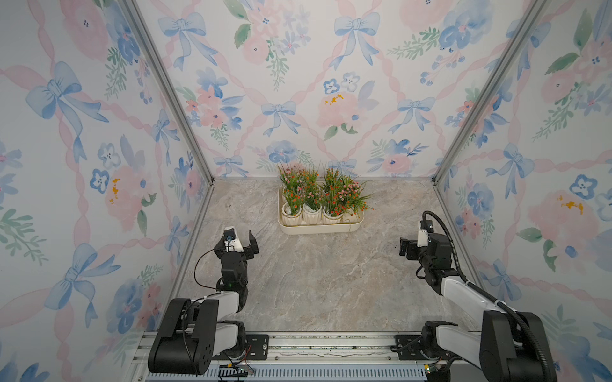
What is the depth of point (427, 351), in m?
0.69
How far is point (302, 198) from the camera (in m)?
0.96
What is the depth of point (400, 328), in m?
0.80
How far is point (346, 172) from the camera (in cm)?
125.0
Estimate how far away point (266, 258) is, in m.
0.96
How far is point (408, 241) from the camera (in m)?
0.83
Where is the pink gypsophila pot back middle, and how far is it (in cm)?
(313, 207), 103.1 cm
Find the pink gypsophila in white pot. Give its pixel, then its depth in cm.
(291, 178), 100.1 cm
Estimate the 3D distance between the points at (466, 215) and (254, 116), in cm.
101.8
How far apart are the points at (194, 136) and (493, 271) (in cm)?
133.6
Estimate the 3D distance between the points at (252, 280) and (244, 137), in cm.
62.4
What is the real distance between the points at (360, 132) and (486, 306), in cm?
79.7
